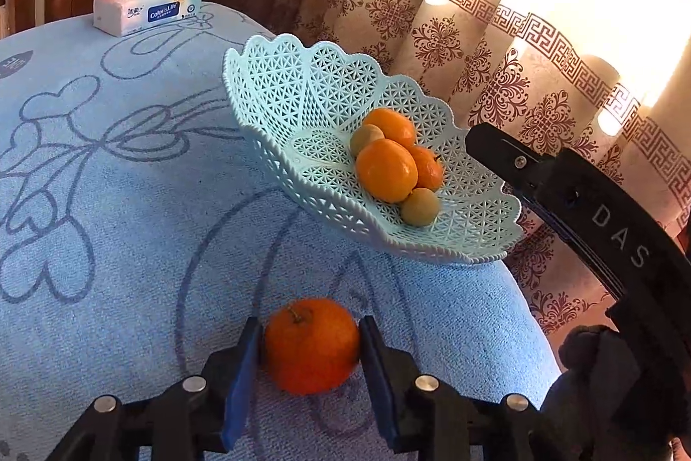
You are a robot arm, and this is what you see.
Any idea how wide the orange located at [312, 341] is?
1.4 inches

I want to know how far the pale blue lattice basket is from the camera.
8.9 inches

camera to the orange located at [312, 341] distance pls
4.1 inches

